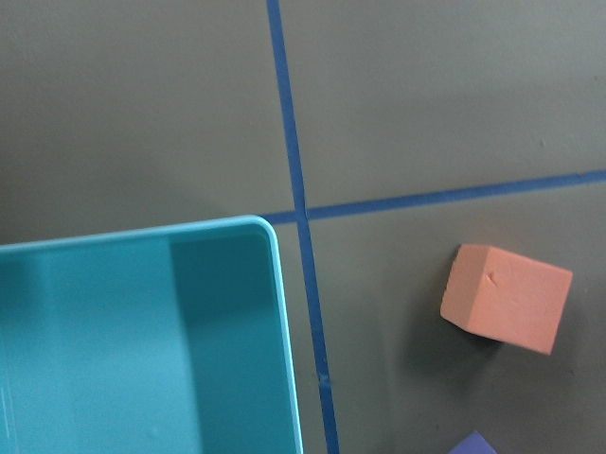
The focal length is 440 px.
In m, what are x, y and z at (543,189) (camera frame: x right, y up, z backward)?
(0.202, 0.034, -0.370)

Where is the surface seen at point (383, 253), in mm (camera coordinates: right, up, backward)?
(66, -20, -366)

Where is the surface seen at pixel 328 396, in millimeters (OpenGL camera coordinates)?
(20, -139, -365)

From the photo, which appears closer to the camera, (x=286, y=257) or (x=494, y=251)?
(x=494, y=251)

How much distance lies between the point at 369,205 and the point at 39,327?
28.7 centimetres

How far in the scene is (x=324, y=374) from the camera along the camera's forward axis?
365 millimetres

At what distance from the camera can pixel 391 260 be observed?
366 mm

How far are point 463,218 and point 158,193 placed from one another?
253 mm

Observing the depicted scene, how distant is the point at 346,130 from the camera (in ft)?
1.20

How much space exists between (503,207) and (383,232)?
10.3cm

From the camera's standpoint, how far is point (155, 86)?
1.177 ft

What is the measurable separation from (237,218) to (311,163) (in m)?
0.08

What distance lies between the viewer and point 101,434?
1.177 ft

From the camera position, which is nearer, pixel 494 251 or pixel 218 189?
pixel 494 251

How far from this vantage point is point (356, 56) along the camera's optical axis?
1.195ft

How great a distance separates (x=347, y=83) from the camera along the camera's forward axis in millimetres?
364

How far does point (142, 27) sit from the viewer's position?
0.36 meters

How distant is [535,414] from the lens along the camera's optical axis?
371mm

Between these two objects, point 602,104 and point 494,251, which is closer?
point 494,251

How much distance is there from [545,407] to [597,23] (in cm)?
32.9

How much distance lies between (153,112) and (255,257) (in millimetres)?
145
